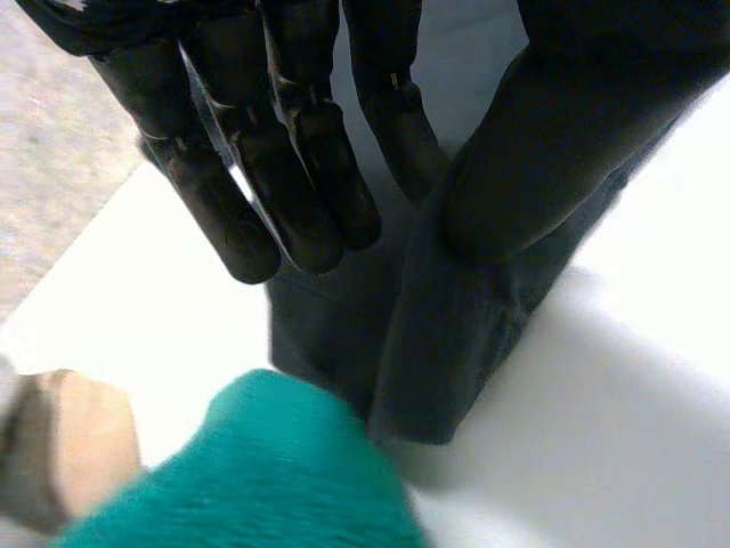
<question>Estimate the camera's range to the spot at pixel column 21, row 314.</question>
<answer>51.4cm.</answer>
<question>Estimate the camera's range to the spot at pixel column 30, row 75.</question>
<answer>48.0cm.</answer>
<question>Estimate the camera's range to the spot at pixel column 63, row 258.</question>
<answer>53.5cm.</answer>
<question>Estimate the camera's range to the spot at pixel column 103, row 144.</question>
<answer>53.6cm.</answer>
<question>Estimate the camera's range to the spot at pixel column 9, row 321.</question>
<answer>52.2cm.</answer>
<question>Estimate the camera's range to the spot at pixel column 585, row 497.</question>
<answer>22.8cm.</answer>
